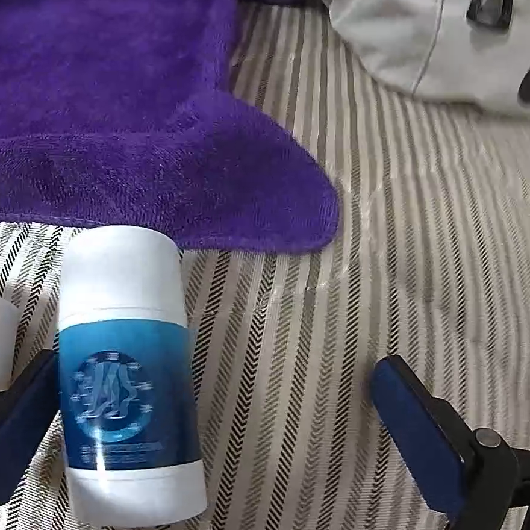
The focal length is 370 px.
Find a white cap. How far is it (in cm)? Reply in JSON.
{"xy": [117, 271], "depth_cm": 8.9}
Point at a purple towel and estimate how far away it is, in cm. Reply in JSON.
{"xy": [64, 92], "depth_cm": 16.6}
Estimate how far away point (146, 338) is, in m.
0.085
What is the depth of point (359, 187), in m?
0.149
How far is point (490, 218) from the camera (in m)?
0.145
